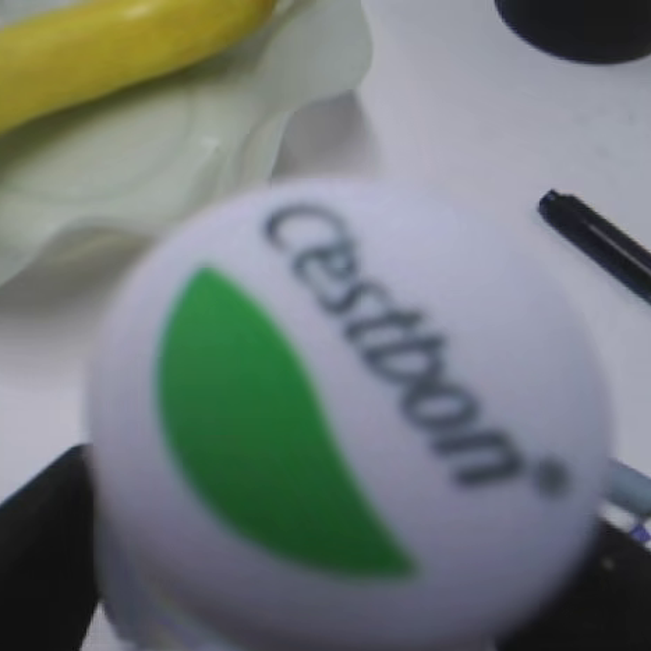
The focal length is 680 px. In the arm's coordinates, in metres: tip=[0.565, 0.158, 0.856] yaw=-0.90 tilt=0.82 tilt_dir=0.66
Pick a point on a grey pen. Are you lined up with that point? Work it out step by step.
Grey pen: pixel (636, 491)
Going straight down, the gripper lands at: (277, 562)
Gap right in the image: about 0.104 m
Gap up in the image: about 0.020 m
Image right, in the arm's axes = (cos(yaw), sin(yaw)) = (cos(-0.90), sin(-0.90)) = (0.622, -0.783)
Image up, in the arm's axes = (-sin(yaw), cos(yaw)) = (0.783, 0.622)
Move = gap right * image right + gap up * image up = 0.104 * (0.622, -0.783) + 0.020 * (0.783, 0.622) = (0.080, -0.069) m
New position = tip + move = (0.565, 0.158) + (0.080, -0.069) = (0.645, 0.089) m
Length of the move = sqrt(0.080^2 + (-0.069)^2) = 0.106 m
Lined up (within 0.02 m)? 0.106 >= 0.02, so no
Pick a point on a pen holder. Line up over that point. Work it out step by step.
Pen holder: pixel (588, 31)
Going straight down, the gripper lands at: (277, 562)
Gap right in the image: about 0.122 m
Gap up in the image: about 0.198 m
Image right, in the arm's axes = (cos(yaw), sin(yaw)) = (cos(-0.90), sin(-0.90)) = (0.622, -0.783)
Image up, in the arm's axes = (-sin(yaw), cos(yaw)) = (0.783, 0.622)
Move = gap right * image right + gap up * image up = 0.122 * (0.622, -0.783) + 0.198 * (0.783, 0.622) = (0.231, 0.028) m
New position = tip + move = (0.565, 0.158) + (0.231, 0.028) = (0.796, 0.186) m
Length of the move = sqrt(0.231^2 + 0.028^2) = 0.233 m
Already lined up (within 0.02 m)? 0.233 >= 0.02, so no
